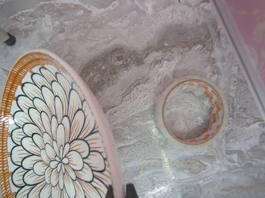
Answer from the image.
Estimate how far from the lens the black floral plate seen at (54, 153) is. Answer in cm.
15.5 cm
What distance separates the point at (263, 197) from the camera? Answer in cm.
22.7 cm
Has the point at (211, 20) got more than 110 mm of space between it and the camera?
yes
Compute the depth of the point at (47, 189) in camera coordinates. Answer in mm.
158 mm
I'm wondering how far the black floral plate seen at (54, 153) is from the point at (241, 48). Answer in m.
0.297 m
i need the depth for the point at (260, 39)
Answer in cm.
26.1 cm
